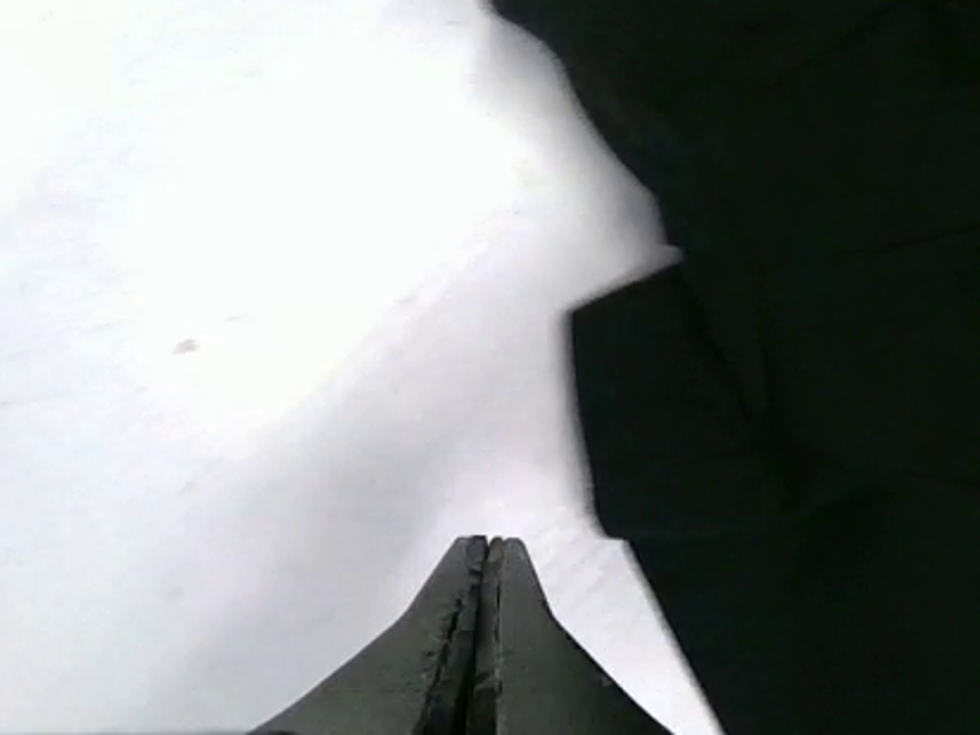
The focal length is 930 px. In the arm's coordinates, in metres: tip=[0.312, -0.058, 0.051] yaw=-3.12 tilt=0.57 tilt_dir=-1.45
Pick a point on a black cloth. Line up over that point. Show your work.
Black cloth: pixel (938, 429)
Spot straight below the gripper: (514, 454)
Offset right in the picture ≈ 0.084 m
Offset up in the picture ≈ 0.008 m
Picture right, in the arm's axes = (cos(yaw), sin(yaw)) = (cos(-3.12), sin(-3.12)) = (-1.000, -0.022)
Picture up, in the arm's axes = (-sin(yaw), cos(yaw)) = (0.022, -1.000)
Move = offset right * picture right + offset up * picture up = 0.084 * (-1.000, -0.022) + 0.008 * (0.022, -1.000) = (-0.084, -0.010) m
New position = tip + move = (0.312, -0.058) + (-0.084, -0.010) = (0.228, -0.068) m
Length of the move = sqrt((-0.084)^2 + (-0.010)^2) = 0.085 m
Already lined up (within 0.02 m)? 0.085 >= 0.02, so no
